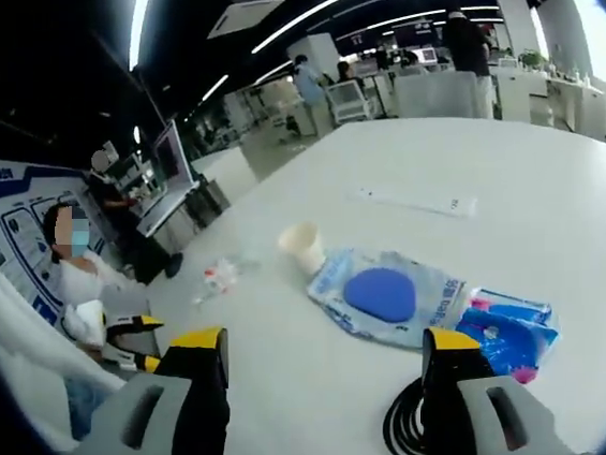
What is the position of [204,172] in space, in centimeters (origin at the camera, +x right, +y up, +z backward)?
(-94.8, 52.3, -197.6)

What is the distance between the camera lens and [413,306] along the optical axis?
0.251 metres

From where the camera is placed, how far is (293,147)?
13.801 feet

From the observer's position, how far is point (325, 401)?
0.693 ft

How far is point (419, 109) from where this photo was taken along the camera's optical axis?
914 millimetres

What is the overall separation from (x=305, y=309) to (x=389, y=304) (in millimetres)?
132

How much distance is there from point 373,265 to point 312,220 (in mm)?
220

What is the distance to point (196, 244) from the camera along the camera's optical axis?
0.711 metres

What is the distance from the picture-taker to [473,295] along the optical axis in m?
0.224

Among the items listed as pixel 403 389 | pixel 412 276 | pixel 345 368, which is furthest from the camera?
pixel 412 276

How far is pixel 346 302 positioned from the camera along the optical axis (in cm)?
30.7

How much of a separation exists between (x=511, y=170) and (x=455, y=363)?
1.771 feet

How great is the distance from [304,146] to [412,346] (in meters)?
4.100

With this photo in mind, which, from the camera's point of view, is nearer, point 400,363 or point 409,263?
point 400,363

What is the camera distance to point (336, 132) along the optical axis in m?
1.043

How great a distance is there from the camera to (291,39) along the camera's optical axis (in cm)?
399.4

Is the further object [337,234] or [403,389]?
[337,234]

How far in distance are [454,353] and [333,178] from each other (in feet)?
2.006

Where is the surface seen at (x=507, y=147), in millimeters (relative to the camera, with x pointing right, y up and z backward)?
(565, 229, -407)

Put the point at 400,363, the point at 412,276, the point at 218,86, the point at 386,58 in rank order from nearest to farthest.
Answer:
the point at 400,363, the point at 412,276, the point at 386,58, the point at 218,86

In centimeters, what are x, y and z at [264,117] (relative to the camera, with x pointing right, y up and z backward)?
(-99.7, 272.1, -511.1)

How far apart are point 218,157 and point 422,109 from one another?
1.960m
